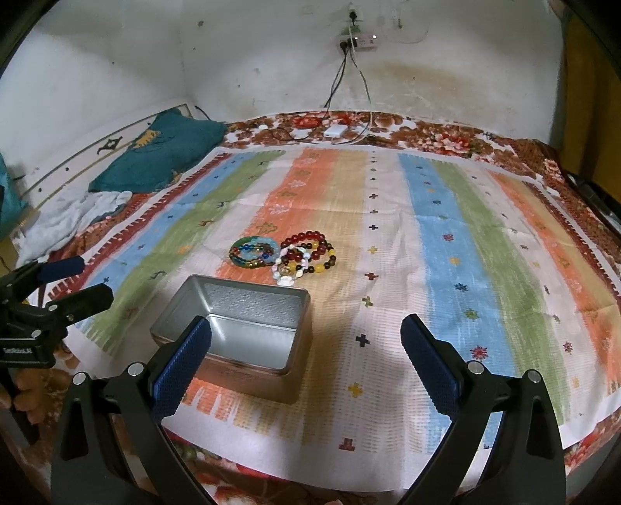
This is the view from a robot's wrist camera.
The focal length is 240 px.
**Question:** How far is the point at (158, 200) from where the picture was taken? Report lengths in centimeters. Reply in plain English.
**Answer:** The estimated depth of the point at (158, 200) from the camera is 59.3 cm.

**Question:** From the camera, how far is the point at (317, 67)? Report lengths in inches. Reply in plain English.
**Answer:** The point at (317, 67) appears at a camera distance of 34.0 in.

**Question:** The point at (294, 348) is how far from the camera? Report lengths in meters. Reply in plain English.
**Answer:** The depth of the point at (294, 348) is 0.175 m.

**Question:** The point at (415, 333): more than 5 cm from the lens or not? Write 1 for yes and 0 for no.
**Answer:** 1

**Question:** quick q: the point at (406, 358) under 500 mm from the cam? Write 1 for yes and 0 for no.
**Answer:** 1

